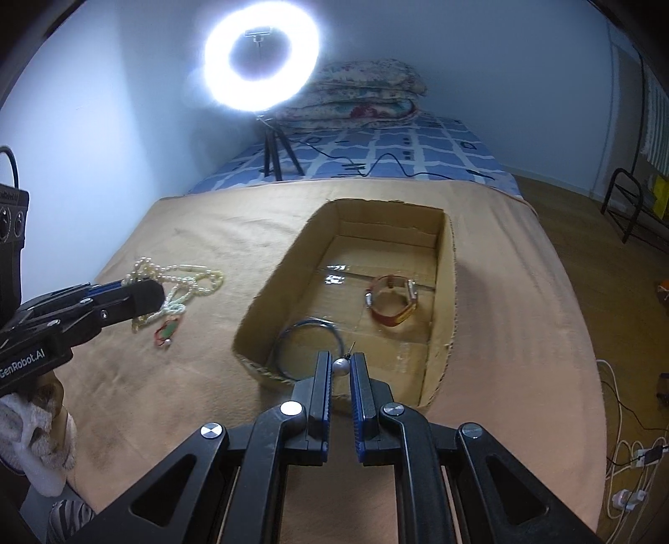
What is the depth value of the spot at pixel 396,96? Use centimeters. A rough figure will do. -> 80
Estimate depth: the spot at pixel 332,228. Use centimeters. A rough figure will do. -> 37
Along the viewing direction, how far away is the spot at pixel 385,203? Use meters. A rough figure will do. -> 0.33
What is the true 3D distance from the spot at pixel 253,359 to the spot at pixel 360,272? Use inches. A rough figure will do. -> 7
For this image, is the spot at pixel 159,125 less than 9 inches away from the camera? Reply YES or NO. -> NO
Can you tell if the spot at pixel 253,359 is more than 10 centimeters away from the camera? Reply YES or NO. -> YES
